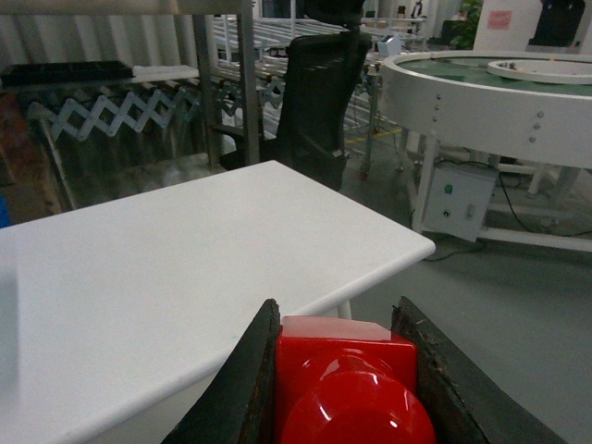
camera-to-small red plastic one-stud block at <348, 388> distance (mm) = 67
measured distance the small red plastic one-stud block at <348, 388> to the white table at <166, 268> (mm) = 537
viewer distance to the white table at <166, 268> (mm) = 559
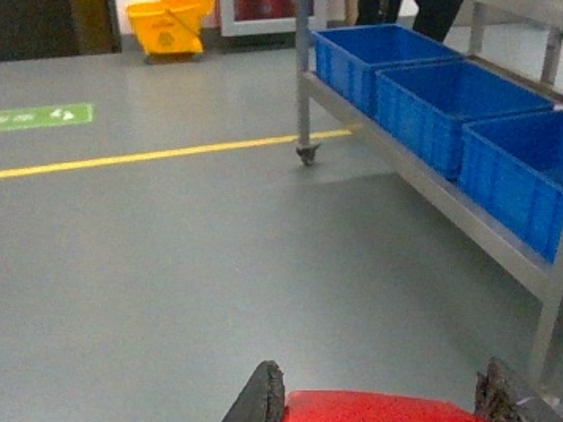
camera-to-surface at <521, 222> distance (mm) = 1319
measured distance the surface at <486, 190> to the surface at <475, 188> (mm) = 45
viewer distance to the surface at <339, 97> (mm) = 2123
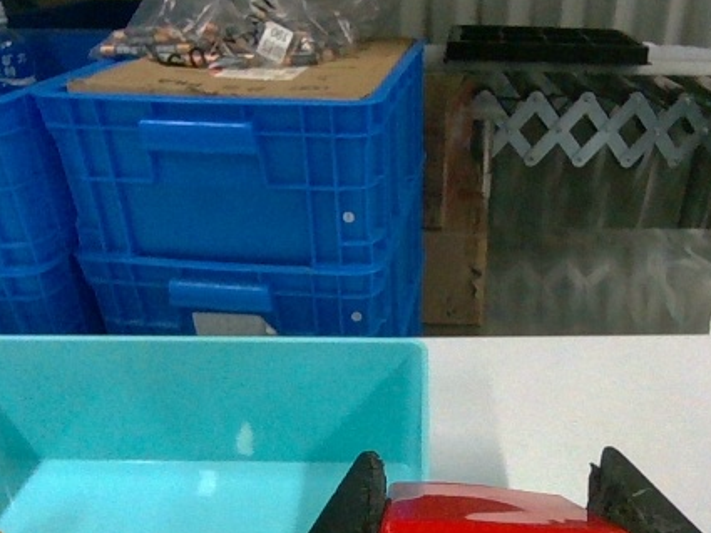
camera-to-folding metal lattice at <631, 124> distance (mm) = 1478
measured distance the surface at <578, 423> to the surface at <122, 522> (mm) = 331
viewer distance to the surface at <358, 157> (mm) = 607
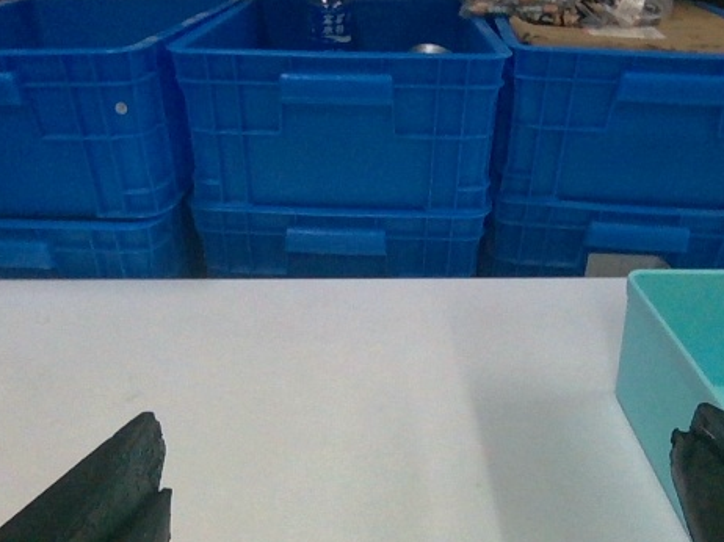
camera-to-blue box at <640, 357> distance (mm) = 417
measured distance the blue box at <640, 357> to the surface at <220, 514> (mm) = 286
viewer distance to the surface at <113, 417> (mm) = 457
